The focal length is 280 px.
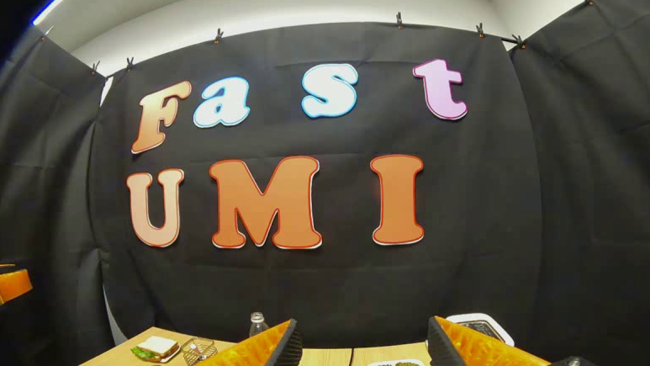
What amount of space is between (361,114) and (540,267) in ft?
2.92

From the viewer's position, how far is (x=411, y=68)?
866mm

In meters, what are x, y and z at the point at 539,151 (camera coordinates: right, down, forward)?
(0.787, -0.155, 0.762)

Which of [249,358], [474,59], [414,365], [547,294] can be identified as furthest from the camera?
[474,59]

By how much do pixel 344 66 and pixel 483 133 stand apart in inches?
22.03

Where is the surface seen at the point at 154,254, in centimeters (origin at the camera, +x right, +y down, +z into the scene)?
(-66.9, 28.7, 84.9)

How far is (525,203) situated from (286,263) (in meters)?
0.85

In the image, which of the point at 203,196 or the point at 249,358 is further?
the point at 203,196

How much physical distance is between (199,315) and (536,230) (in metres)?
1.28

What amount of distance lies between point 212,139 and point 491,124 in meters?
0.99

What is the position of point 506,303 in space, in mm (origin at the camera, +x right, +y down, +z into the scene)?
(625, 471, 689)

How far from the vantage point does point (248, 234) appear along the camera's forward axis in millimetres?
825

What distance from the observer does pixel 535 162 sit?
757 mm

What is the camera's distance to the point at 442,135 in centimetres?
81.4

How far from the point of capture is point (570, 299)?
1.684ft

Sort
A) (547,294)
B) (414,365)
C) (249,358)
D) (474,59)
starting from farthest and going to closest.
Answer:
(474,59) > (547,294) > (414,365) > (249,358)

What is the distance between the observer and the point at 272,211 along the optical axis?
0.82 metres

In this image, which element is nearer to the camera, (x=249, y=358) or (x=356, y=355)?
(x=249, y=358)

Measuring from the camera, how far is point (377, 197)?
2.632 feet

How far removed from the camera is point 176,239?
2.777 ft

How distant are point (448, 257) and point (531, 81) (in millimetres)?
882

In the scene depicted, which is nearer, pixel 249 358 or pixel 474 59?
pixel 249 358

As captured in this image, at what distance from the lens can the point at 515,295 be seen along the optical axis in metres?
0.69
